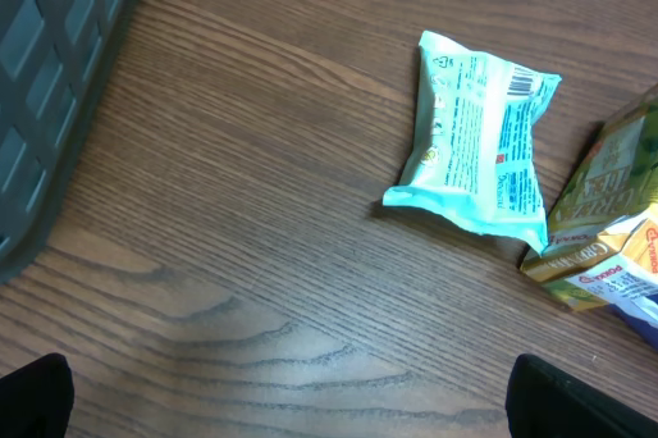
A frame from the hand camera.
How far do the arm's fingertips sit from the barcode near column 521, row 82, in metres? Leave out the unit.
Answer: 0.235
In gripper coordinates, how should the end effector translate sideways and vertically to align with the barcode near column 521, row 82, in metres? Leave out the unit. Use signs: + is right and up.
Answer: [0.139, 0.044]
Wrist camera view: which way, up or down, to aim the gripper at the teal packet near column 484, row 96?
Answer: up
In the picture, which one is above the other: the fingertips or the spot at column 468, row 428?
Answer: the fingertips
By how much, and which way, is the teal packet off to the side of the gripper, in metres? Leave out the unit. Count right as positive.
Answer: 0.114
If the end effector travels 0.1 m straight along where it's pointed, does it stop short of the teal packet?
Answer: yes
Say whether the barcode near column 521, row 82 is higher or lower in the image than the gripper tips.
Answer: higher
